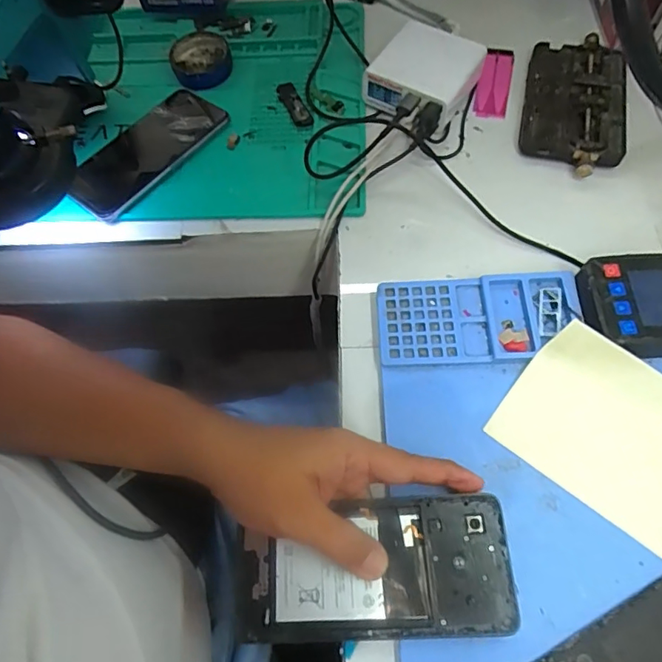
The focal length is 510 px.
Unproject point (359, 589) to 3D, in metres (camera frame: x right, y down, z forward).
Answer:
(0.016, 0.151, 0.306)

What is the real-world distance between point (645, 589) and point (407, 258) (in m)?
0.277

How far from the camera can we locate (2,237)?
18.29 inches

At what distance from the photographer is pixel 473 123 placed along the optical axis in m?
0.484

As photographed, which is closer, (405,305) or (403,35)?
(405,305)

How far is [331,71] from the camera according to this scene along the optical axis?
52.5 cm

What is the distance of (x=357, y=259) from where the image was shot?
43.6cm

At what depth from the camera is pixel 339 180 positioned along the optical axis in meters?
0.461

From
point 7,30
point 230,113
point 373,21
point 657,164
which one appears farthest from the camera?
point 373,21

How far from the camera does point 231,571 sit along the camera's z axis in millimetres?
455

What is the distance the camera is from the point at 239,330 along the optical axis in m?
1.234

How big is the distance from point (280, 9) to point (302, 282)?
1.049ft

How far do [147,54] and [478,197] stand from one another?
40.8 centimetres

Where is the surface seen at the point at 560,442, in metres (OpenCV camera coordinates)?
(0.165, 0.080, 0.371)

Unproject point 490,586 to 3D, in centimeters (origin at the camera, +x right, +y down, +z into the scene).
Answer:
(9.2, 14.7, 30.1)

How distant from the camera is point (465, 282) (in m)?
0.401

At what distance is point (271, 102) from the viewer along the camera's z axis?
0.514 m

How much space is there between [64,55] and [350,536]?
1.333ft

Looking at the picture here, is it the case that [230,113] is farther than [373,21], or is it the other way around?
[373,21]

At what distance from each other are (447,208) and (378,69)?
5.90 inches

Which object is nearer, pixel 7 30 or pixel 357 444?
pixel 357 444

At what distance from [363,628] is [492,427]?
0.151m

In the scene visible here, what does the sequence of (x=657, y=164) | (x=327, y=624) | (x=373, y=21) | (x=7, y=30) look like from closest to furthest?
(x=327, y=624)
(x=7, y=30)
(x=657, y=164)
(x=373, y=21)
